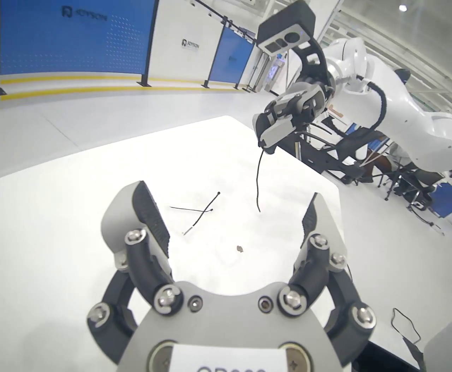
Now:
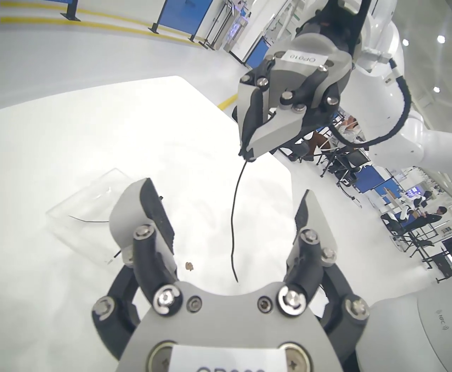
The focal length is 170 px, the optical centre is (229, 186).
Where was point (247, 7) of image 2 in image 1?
hidden
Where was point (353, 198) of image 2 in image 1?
[431, 224]
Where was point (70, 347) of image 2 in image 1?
hidden
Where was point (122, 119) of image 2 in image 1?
[189, 146]
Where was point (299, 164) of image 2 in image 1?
[355, 187]
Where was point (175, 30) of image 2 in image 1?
[222, 82]
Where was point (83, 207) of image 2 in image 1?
[167, 197]
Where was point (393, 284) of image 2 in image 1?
out of view
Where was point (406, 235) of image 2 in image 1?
out of view
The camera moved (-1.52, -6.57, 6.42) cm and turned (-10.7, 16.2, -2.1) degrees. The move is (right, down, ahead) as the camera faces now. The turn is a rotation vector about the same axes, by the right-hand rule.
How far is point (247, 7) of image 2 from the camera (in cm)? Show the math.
Same point in image 1: hidden, so can't triangulate
Depth by eye ≈ 330.3 cm
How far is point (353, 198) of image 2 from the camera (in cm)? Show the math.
Same point in image 1: (431, 224)
Lens distortion: too large to triangulate
Depth by eye ≈ 371.6 cm
